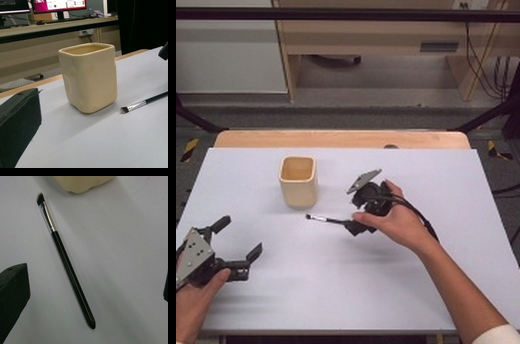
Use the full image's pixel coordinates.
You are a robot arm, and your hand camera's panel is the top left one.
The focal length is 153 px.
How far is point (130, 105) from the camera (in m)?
0.281
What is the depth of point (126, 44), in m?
1.599
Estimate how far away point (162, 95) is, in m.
0.299
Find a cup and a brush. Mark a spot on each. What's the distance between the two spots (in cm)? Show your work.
Cup: at (89, 76), depth: about 23.9 cm
Brush: at (151, 100), depth: about 28.8 cm
Gap across the image: about 12.2 cm
Depth gap = 28.8 - 23.9 = 4.9 cm
Straight-line distance = sqrt(gap across the image^2 + depth gap^2) = sqrt(12.2^2 + 4.9^2) = 13.1 cm
